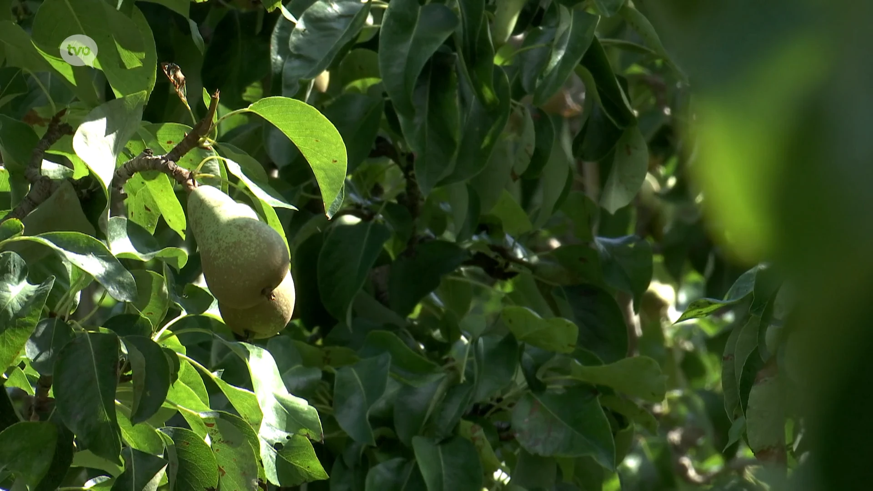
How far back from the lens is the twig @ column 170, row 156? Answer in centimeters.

The twig @ column 170, row 156 sits about 90.4 centimeters away.

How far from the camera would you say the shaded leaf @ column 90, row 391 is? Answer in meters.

0.863 meters.

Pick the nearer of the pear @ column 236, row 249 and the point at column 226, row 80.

The closer one is the pear @ column 236, row 249.

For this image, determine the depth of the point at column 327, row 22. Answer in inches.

Close to 45.0 inches.

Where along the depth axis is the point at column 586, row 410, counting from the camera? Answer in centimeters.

Somewhere near 118.7 centimeters.

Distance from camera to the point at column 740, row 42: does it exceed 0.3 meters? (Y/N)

Y

